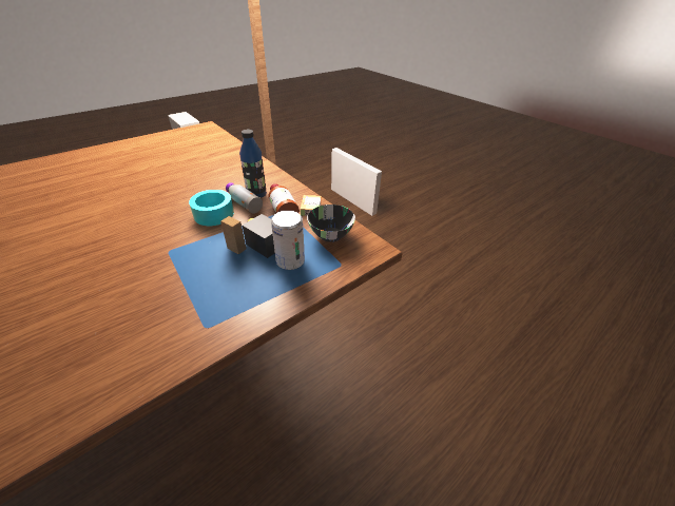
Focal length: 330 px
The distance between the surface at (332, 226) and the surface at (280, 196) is 0.161m.
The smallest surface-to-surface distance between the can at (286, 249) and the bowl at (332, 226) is 0.046m.
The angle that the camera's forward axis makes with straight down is 49°.
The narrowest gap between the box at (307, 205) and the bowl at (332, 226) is 0.039m.
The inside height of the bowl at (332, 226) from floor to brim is 0.053m.
